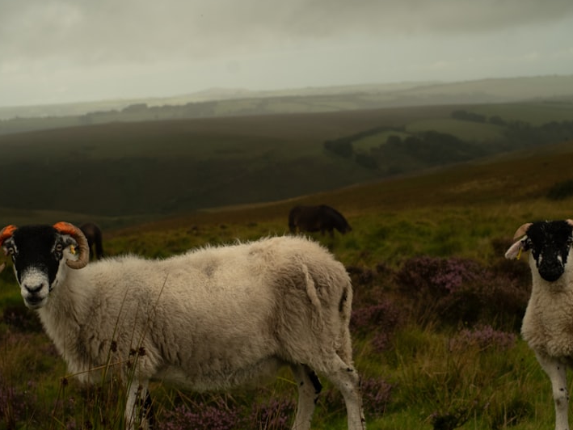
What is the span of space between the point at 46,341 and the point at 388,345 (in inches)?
226

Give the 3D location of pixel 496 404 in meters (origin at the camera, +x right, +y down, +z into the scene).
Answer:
(2.17, 1.96, 6.15)

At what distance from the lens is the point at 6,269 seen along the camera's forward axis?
15958mm

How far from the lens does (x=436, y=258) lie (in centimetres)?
1218

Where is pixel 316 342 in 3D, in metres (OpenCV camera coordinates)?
(0.31, 1.31, 6.23)

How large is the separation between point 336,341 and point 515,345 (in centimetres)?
313

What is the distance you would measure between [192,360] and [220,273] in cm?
91

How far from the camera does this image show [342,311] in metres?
6.56

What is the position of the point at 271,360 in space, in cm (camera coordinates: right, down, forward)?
(-15, 149, 617)

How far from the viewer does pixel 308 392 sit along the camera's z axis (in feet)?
20.8

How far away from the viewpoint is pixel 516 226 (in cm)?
1751

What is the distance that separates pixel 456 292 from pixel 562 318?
446 centimetres

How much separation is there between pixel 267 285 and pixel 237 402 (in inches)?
69.9

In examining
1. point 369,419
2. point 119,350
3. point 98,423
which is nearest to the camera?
point 98,423

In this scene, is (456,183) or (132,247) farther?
(456,183)

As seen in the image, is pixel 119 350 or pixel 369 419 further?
pixel 369 419

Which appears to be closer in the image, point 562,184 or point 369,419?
point 369,419

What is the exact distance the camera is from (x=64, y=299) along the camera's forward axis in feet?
19.5

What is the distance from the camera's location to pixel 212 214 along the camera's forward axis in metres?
61.5

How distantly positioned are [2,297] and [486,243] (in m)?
11.2

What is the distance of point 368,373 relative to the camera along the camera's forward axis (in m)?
7.38

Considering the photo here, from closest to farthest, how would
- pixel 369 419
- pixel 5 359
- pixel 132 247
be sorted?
pixel 369 419 → pixel 5 359 → pixel 132 247

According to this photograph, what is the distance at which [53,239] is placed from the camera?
228 inches
